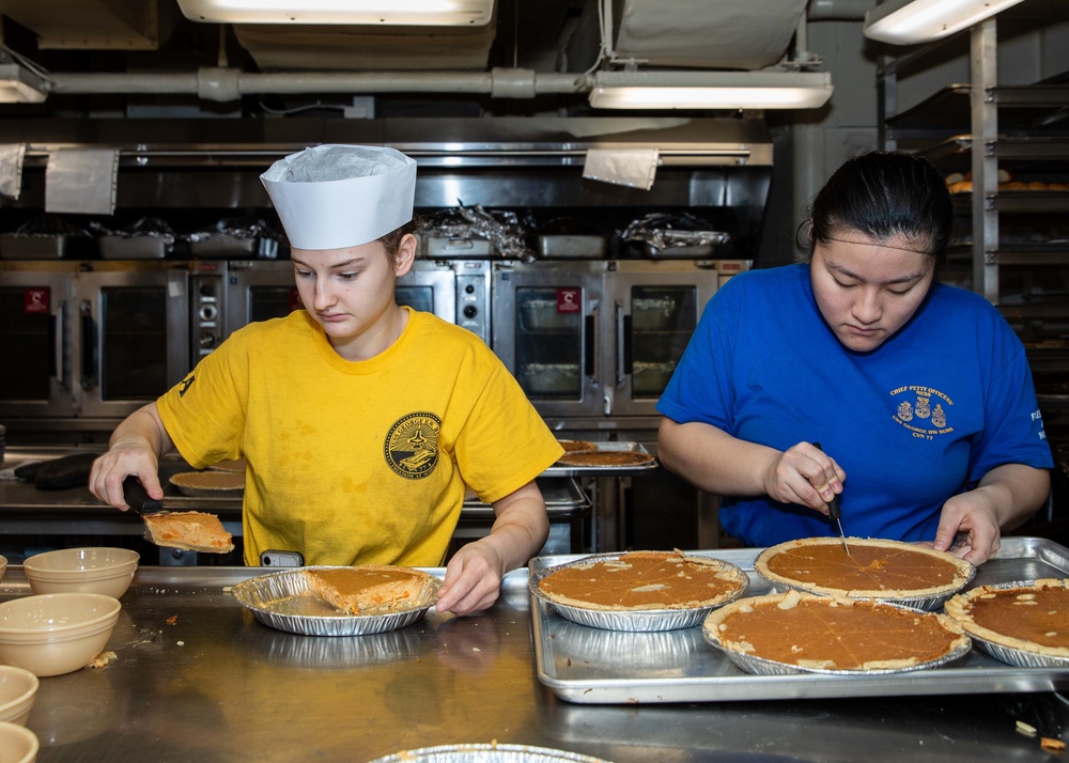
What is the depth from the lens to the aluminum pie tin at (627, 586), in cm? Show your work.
Edge pixels: (530, 590), (746, 590)
Real span across the view ≈ 32.9 cm
Span in the image = 746 - 530 = 216 px
Focal length ≈ 920 px
Distance = focal length * real span / span in the image = 920 * 32.9 / 216 = 140.1 cm
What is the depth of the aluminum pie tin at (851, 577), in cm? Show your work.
Edge pixels: (759, 552), (968, 583)
Real span across the view ≈ 34.0 cm
Span in the image = sqrt((968 - 759)^2 + (583 - 552)^2) = 211 px
Distance = focal length * real span / span in the image = 920 * 34.0 / 211 = 148.2 cm
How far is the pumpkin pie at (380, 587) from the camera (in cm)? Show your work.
Edge pixels: (310, 591), (440, 586)
Real span across the view ≈ 21.9 cm
Span in the image = sqrt((440 - 310)^2 + (591 - 586)^2) = 130 px
Distance = focal length * real span / span in the image = 920 * 21.9 / 130 = 155.0 cm
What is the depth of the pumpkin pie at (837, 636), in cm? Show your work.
Edge pixels: (703, 633), (970, 640)
Real span across the view ≈ 38.1 cm
Span in the image = sqrt((970 - 703)^2 + (640 - 633)^2) = 267 px
Distance = focal length * real span / span in the image = 920 * 38.1 / 267 = 131.3 cm
